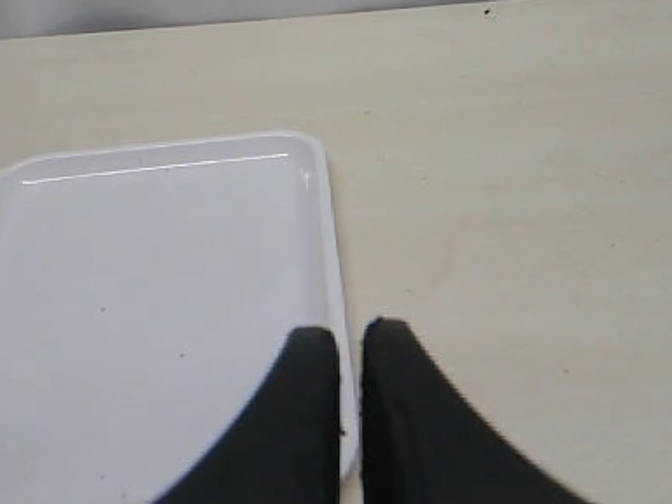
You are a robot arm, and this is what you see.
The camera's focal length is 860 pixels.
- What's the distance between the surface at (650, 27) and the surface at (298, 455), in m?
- 0.592m.
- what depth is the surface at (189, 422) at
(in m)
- 0.360m.
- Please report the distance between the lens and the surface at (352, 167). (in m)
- 0.497m.
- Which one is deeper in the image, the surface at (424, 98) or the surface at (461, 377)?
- The surface at (424, 98).
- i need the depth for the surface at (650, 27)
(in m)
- 0.602m.
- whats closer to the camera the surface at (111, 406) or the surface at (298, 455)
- The surface at (298, 455).
